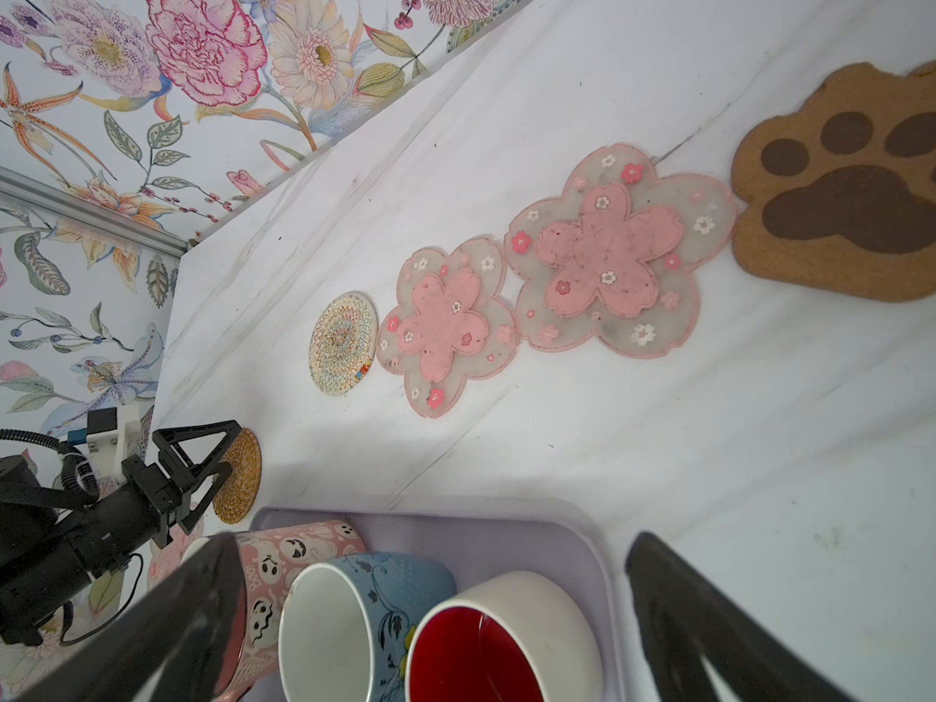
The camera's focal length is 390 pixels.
Prompt: Compute the x-y correction (end-effector frame, no approach) needed to point the gripper at the brown paw seen at (862, 198).
Response: Slide 22.9 cm right and 5.2 cm up.

Prompt: 30 cm forward along the gripper axis — would that still leave it short of the brown paw seen at (862, 198)?
Response: nope

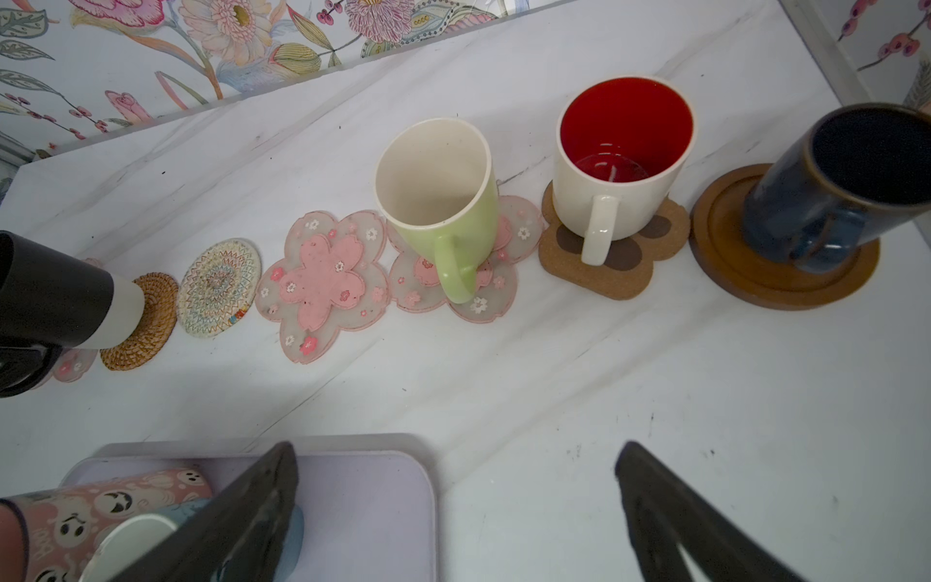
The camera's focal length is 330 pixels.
Prompt: 39 cm forward along the gripper axis — would that still leave it short of the paw coaster seen at (558, 256)?
Response: nope

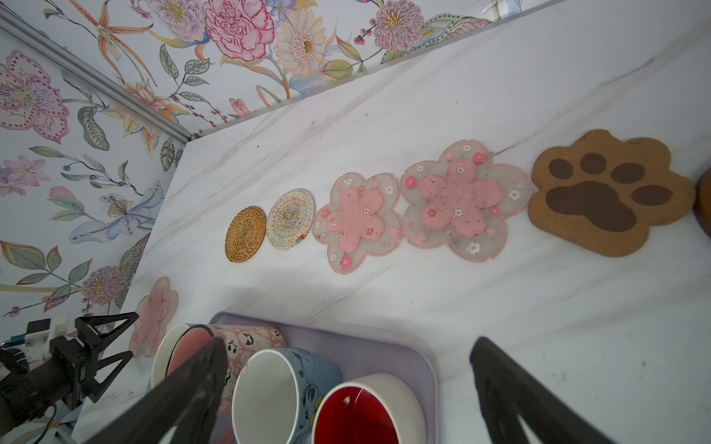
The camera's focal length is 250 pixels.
Prompt: 20 cm forward along the gripper axis — would that still leave it short of the tray seen at (388, 348)?
Response: nope

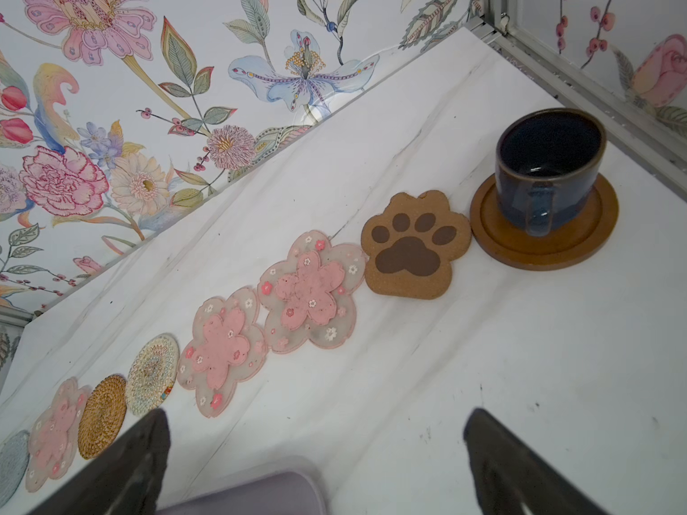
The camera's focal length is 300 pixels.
Prompt: 40 cm forward along the gripper axis — would that still leave it short of the brown paw seen at (411, 244)?
Response: nope

